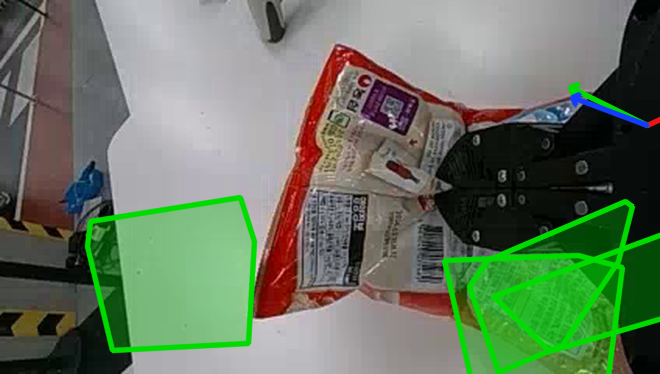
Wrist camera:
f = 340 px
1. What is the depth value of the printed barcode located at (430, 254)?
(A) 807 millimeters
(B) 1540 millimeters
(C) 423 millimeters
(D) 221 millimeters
(D) 221 millimeters
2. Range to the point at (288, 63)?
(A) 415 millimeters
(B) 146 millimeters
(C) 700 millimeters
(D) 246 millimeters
(A) 415 millimeters
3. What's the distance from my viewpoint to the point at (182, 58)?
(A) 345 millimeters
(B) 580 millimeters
(B) 580 millimeters
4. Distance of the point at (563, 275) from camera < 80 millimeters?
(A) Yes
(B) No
(B) No
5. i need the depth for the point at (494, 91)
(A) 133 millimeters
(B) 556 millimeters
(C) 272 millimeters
(C) 272 millimeters
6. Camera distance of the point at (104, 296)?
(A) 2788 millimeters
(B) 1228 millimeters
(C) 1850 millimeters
(C) 1850 millimeters
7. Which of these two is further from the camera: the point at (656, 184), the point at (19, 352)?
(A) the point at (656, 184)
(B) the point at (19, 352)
(B) the point at (19, 352)
